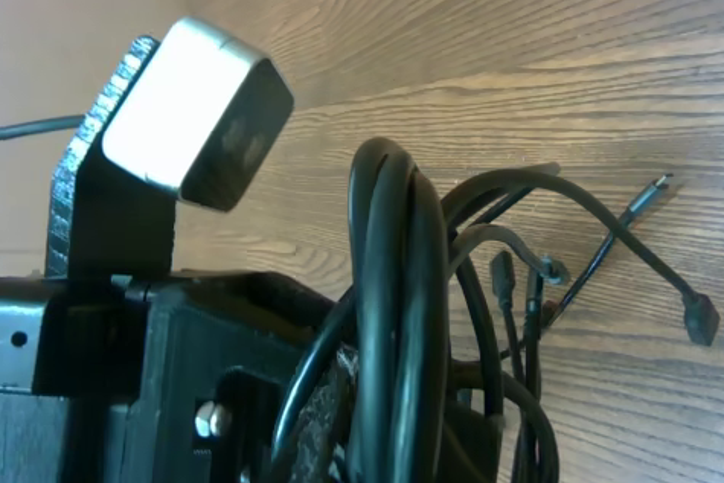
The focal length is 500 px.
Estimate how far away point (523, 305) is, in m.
0.340
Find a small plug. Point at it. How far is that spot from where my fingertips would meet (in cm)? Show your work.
Where the fingertips would meet: pixel (387, 389), depth ~ 9.5 cm
Small plug: pixel (703, 317), depth ~ 25.9 cm
Ahead = object depth - fingertip depth = 25.9 - 9.5 = 16.4 cm
Right of the fingertips ~ 16.6 cm
Down from the fingertips ~ 2.3 cm
Total distance = sqrt(ahead**2 + right**2 + down**2) = sqrt(16.4**2 + 16.6**2 + 2.3**2) = 23.4 cm
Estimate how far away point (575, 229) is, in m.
0.317
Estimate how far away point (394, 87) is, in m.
0.465
